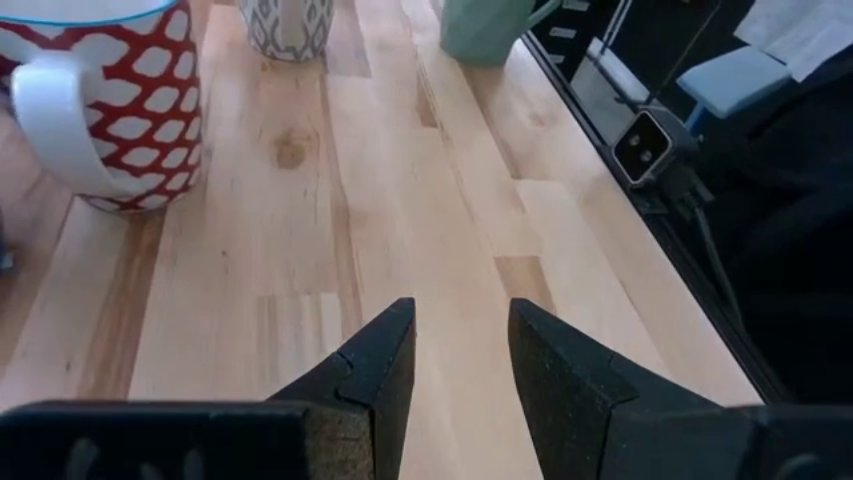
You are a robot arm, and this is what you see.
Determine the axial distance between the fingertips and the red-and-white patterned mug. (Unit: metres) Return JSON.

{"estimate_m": 0.074}

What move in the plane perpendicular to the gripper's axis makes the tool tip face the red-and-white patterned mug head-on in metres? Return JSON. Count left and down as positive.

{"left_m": 0.133, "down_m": -0.061}

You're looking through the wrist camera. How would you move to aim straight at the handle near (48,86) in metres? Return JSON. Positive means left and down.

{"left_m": 0.137, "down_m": -0.056}

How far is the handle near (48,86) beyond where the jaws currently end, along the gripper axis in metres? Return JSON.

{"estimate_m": 0.055}

